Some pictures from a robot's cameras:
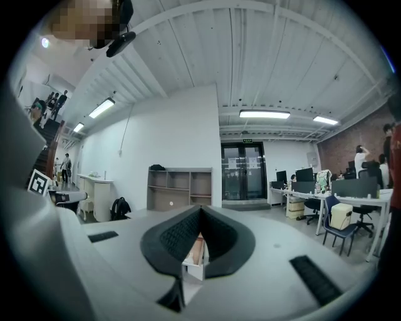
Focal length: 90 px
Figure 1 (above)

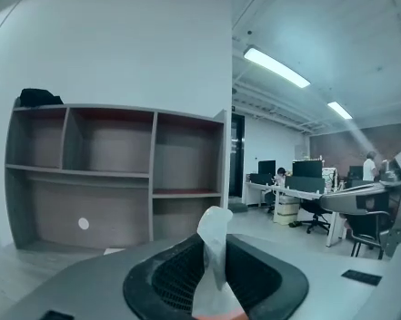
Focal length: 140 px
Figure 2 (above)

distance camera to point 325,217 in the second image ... 1.9 m
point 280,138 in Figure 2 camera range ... 4.0 m
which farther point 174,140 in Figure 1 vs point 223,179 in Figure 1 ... Point 223,179 in Figure 1
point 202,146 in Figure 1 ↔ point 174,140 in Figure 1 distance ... 0.4 m
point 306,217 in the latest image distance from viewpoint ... 2.3 m
